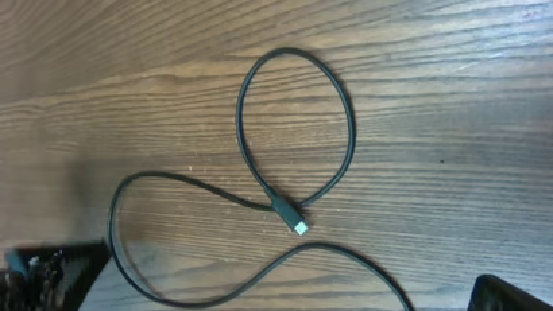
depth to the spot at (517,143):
23.9 cm
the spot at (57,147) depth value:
44.7 cm
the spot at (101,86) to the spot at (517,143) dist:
33.4 cm
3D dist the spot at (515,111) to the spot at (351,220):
11.9 cm
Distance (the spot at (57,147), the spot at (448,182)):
37.9 cm
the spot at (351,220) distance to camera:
29.6 cm
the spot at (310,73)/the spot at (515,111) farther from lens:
the spot at (310,73)
